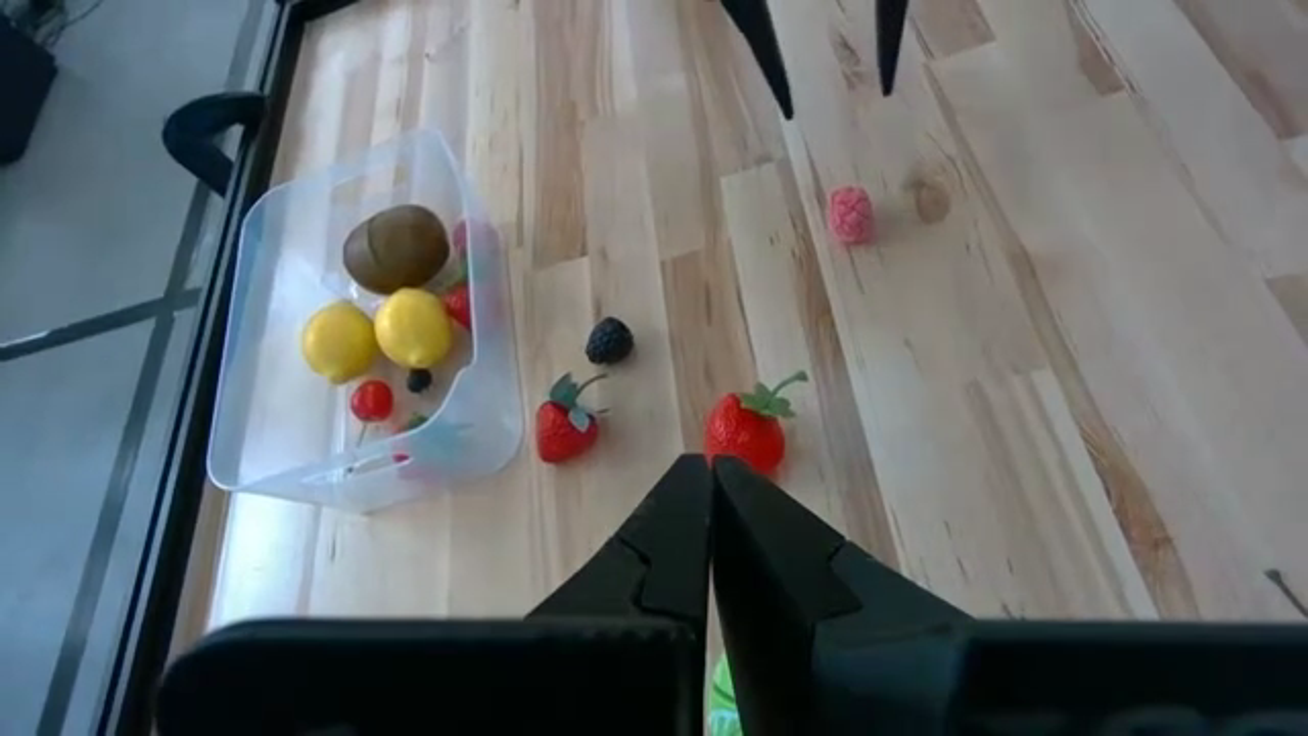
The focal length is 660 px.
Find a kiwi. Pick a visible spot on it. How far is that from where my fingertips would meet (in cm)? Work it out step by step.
Where the fingertips would meet: at (720, 490), depth ≈ 11.0 cm
Kiwi: at (397, 244), depth ≈ 39.0 cm
Ahead = object depth − fingertip depth = 39.0 − 11.0 = 28.0 cm
Right of the fingertips ≈ -16.5 cm
Down from the fingertips ≈ -9.6 cm
Straight-line distance = √(ahead² + right² + down²) = √(28.0² + (-16.5)² + (-9.6)²) = 33.9 cm
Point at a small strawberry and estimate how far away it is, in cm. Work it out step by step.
Location: (565, 420)
Opposite edges: (563, 460), (572, 376)
Size in the image = √((572 − 563)² + (460 − 376)²) = 84 px
Actual size ≈ 4.3 cm
Distance from the camera = focal length × actual size / size in the image = 660 × 4.3 / 84 = 33.8 cm
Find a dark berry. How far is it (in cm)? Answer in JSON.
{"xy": [610, 344], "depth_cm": 35.2}
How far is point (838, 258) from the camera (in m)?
0.35
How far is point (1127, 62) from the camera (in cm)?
35.3
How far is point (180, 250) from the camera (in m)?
2.08
